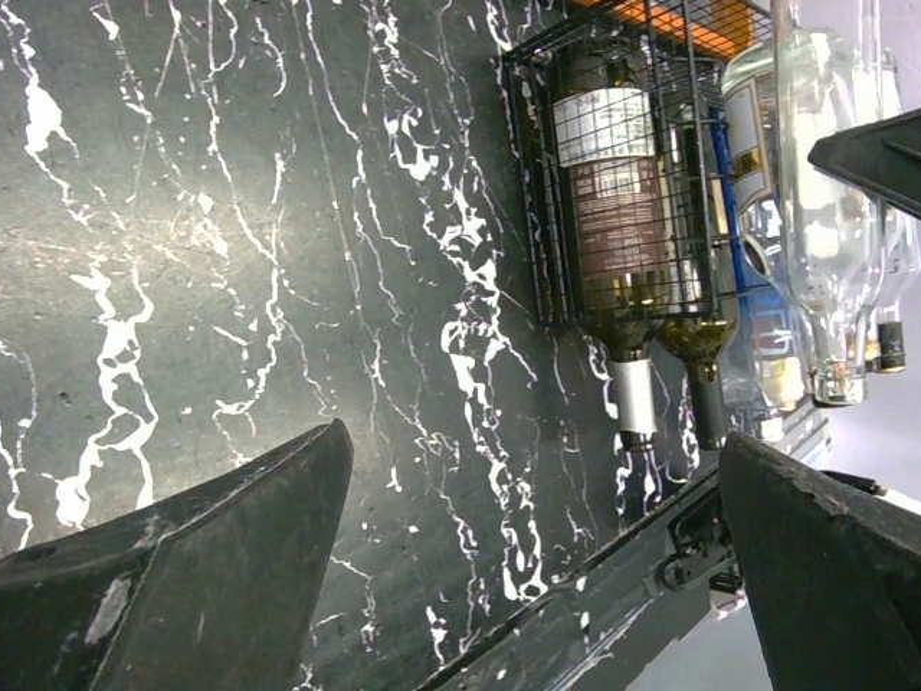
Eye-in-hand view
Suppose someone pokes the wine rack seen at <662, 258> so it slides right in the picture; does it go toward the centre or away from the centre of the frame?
away from the centre
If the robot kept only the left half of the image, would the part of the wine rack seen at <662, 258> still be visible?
no
